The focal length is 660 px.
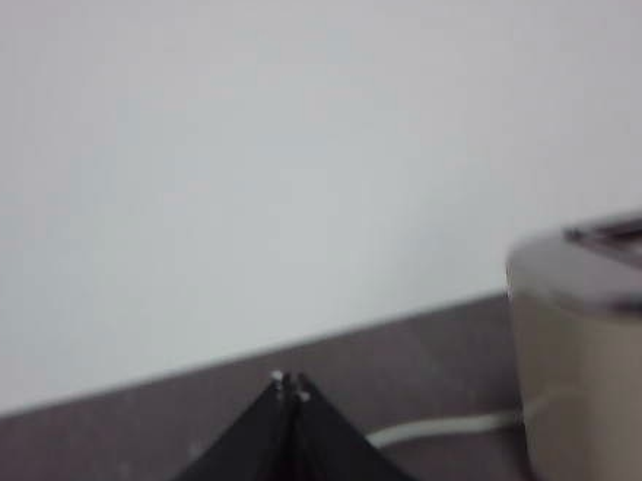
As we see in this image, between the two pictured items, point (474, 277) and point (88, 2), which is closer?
point (88, 2)

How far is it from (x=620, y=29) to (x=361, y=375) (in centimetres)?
52.8

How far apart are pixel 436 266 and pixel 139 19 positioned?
458mm

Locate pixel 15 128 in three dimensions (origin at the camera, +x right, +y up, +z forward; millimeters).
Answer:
(-327, 120, 702)

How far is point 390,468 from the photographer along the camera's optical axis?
0.303 ft

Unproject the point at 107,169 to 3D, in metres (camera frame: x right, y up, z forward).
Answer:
(-0.238, 0.079, 0.732)

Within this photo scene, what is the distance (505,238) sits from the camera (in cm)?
87.0

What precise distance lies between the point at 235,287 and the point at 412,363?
0.231 meters

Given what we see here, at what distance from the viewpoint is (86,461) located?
627 mm

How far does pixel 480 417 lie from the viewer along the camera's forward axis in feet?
1.925

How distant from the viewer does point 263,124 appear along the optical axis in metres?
0.762

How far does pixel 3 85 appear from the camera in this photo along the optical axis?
27.21 inches

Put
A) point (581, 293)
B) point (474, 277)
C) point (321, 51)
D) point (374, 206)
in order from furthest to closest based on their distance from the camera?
1. point (474, 277)
2. point (374, 206)
3. point (321, 51)
4. point (581, 293)

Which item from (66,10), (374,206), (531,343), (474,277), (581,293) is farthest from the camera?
(474,277)

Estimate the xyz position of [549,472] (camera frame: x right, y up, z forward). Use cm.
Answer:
(14.5, -14.8, 42.5)

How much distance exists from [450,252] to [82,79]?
0.484 meters

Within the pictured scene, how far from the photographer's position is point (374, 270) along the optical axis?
83.5cm

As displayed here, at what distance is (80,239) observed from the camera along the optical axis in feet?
2.433

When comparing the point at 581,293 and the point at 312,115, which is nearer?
the point at 581,293

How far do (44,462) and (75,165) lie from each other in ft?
1.032

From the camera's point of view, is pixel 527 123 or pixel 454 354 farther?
pixel 527 123

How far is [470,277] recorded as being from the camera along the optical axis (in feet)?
2.857

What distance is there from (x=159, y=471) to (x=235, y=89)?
0.414 m
